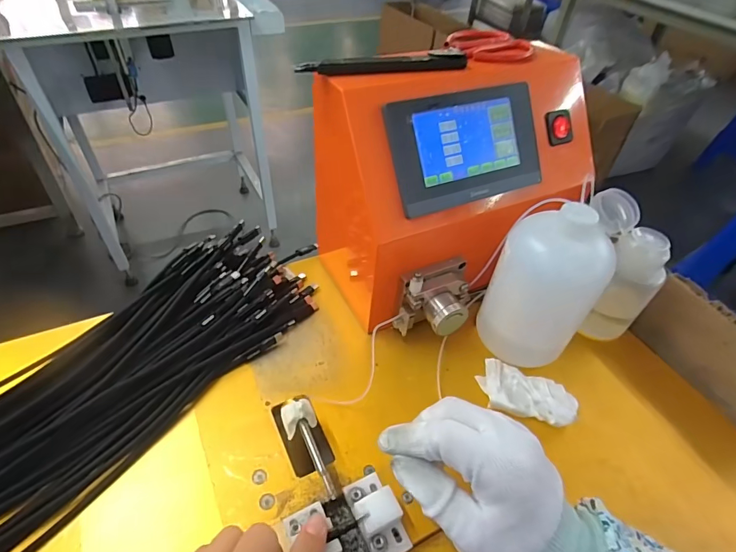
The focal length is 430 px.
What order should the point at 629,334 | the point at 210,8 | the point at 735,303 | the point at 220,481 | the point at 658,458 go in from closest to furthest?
1. the point at 220,481
2. the point at 658,458
3. the point at 629,334
4. the point at 210,8
5. the point at 735,303

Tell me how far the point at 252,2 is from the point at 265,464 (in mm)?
1286

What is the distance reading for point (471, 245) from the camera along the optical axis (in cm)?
38.1

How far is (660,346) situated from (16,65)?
1219mm

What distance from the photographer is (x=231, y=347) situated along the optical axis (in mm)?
363

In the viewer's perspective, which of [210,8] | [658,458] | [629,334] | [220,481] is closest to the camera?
[220,481]

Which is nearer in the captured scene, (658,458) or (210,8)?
(658,458)

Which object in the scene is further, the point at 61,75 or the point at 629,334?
the point at 61,75

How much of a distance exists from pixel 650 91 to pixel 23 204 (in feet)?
7.765

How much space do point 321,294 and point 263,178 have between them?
104.8 centimetres

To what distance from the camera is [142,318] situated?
0.359m

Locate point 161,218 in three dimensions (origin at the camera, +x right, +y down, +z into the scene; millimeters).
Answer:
(-777, -216, 1601)

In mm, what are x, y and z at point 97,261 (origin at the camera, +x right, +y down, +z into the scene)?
(-981, -53, 1546)

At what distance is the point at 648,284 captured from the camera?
376mm

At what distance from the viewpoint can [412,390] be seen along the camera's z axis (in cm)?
35.5

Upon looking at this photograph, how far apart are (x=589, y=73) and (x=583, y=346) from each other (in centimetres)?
189.6

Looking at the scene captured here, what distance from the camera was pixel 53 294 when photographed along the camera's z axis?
1467 millimetres

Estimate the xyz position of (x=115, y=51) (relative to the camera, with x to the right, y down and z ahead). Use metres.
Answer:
(-0.612, -0.545, 1.032)

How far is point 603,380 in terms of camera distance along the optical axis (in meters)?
0.377

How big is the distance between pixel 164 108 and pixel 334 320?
87.26 inches

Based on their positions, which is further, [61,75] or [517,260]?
[61,75]

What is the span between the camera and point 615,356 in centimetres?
39.6

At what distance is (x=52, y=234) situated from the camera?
1441 millimetres
